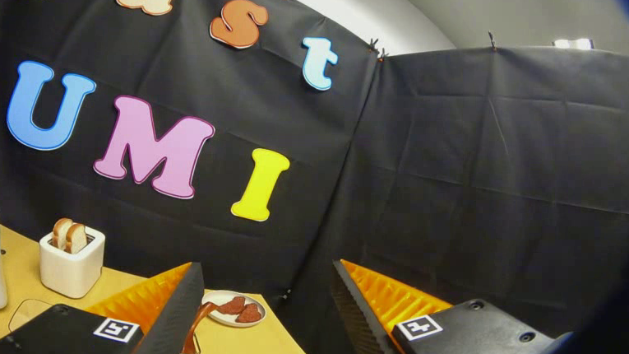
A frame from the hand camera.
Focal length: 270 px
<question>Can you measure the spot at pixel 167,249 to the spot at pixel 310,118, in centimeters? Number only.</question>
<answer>81.1</answer>
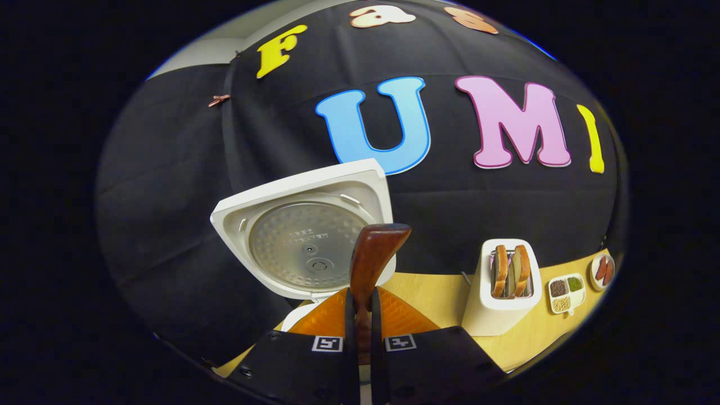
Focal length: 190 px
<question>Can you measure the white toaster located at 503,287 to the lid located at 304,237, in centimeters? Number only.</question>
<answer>32.8</answer>
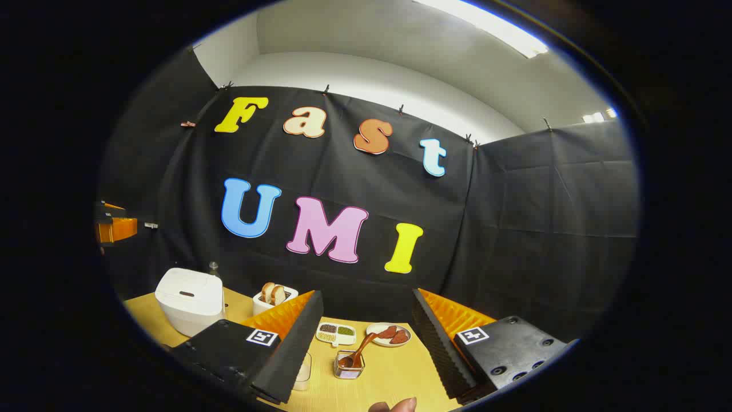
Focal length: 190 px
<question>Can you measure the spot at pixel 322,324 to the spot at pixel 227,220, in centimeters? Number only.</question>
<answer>74.1</answer>
